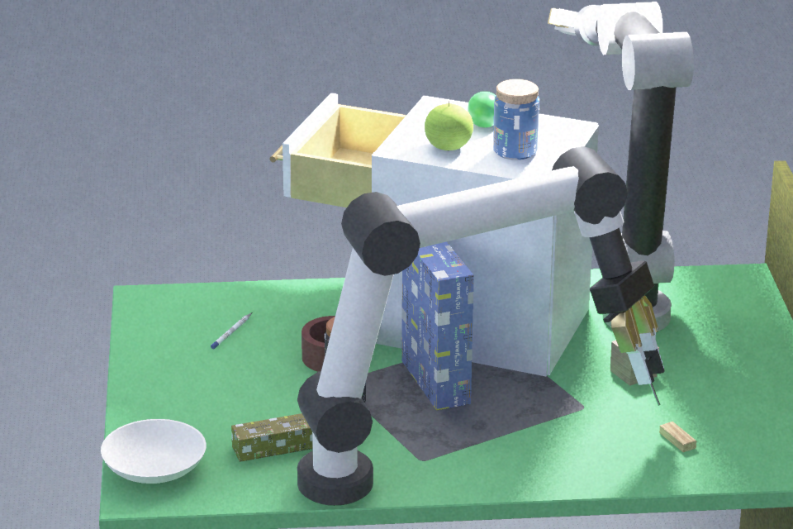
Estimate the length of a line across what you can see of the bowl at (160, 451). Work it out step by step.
Real size ~ 15.2 cm
Opposite edges: (101, 451), (204, 451)
Size in the image = 204 - 101 = 103 px
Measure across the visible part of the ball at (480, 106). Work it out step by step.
Real size ~ 5.5 cm
Opposite edges: (479, 126), (481, 92)
Size in the image = sqrt((481 - 479)**2 + (126 - 92)**2) = 34 px
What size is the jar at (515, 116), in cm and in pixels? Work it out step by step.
Real size ~ 12.3 cm
Opposite edges: (514, 159), (517, 79)
Size in the image = sqrt((517 - 514)**2 + (159 - 79)**2) = 80 px
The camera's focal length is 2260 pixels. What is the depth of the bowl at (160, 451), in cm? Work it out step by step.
Depth = focal length * real size / size in the image = 2260 * 15.2 / 103 = 333.5 cm
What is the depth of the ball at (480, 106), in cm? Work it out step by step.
Depth = focal length * real size / size in the image = 2260 * 5.5 / 34 = 365.6 cm
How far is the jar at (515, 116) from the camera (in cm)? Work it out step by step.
Depth = focal length * real size / size in the image = 2260 * 12.3 / 80 = 347.5 cm
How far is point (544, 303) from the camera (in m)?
3.510
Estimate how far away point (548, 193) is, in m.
3.251
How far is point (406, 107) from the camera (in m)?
6.081
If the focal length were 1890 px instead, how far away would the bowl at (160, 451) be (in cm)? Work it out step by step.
Depth = focal length * real size / size in the image = 1890 * 15.2 / 103 = 278.9 cm
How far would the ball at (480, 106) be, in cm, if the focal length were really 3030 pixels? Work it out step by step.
Depth = focal length * real size / size in the image = 3030 * 5.5 / 34 = 490.1 cm
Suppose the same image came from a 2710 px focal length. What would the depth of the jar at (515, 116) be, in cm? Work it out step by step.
Depth = focal length * real size / size in the image = 2710 * 12.3 / 80 = 416.7 cm
